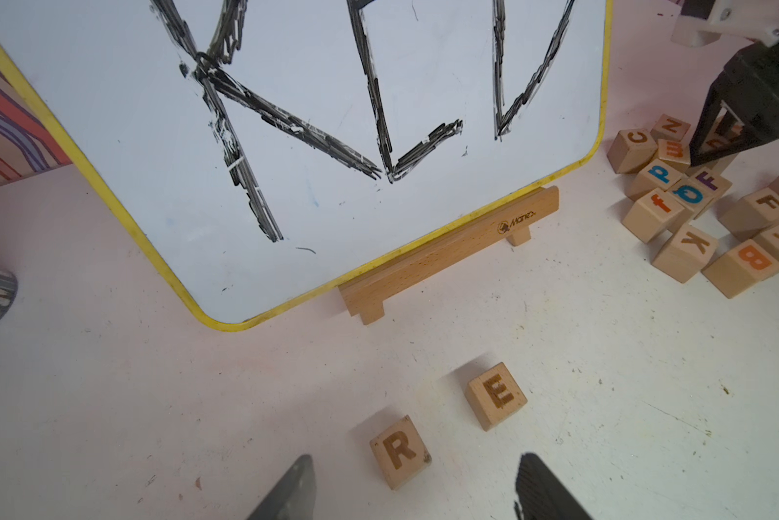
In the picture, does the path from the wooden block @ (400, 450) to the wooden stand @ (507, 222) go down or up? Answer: up
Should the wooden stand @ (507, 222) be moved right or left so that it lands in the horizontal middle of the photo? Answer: left
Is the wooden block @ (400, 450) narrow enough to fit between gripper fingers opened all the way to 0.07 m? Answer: yes
